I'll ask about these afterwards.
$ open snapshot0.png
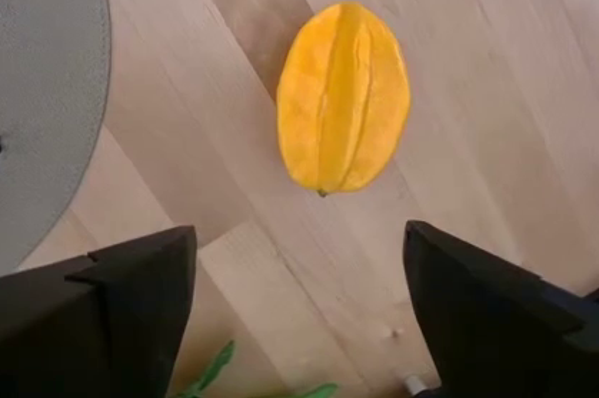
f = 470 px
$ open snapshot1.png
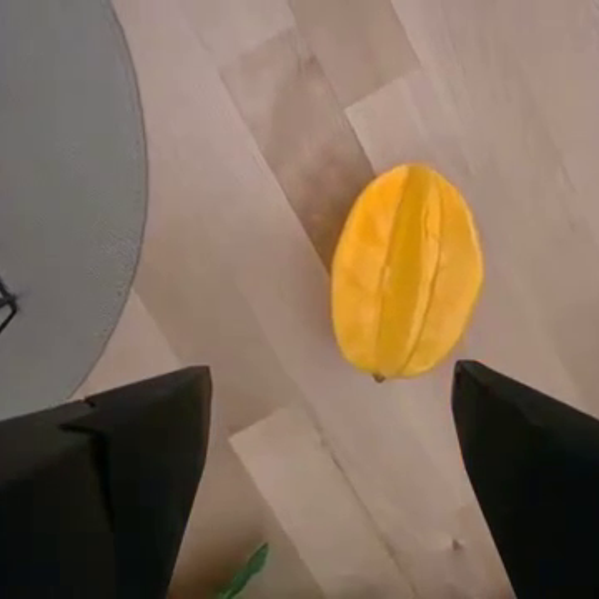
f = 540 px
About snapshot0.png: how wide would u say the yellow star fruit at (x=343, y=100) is 7.2 centimetres
